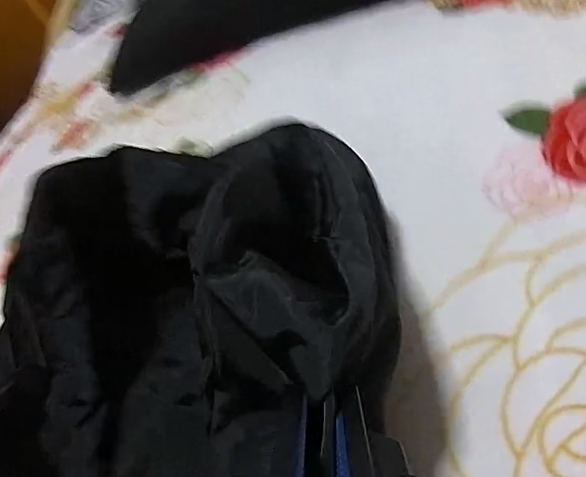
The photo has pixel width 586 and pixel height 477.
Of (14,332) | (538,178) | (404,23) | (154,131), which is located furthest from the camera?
(154,131)

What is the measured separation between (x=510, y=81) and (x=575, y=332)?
20.0 cm

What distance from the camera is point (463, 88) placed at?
311 millimetres

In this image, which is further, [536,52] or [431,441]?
[536,52]

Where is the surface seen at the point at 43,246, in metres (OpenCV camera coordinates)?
(-0.135, 0.001, 0.223)

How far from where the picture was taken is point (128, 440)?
201 mm

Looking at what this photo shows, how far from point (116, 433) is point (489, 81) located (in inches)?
13.08

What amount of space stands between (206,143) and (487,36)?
0.27 m

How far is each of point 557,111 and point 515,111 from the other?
0.096ft

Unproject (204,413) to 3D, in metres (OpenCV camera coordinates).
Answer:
(-0.042, 0.081, 0.200)

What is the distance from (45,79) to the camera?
3.309 ft

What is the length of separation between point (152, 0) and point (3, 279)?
16.42 inches

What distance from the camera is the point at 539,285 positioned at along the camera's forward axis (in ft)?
0.65

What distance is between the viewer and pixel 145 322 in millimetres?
246

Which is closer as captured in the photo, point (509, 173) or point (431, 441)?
point (431, 441)

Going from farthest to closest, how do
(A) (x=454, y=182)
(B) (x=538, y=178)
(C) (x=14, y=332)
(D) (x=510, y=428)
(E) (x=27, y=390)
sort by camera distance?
(A) (x=454, y=182) > (B) (x=538, y=178) > (C) (x=14, y=332) > (E) (x=27, y=390) > (D) (x=510, y=428)

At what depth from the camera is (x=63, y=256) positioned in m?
0.23

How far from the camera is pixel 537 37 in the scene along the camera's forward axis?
31.5 cm

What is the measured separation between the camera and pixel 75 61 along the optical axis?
0.96 metres

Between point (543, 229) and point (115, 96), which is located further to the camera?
point (115, 96)

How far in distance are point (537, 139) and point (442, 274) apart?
0.11 metres

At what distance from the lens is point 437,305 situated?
21.8 cm

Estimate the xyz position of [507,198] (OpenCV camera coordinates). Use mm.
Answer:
(120, -24, 238)
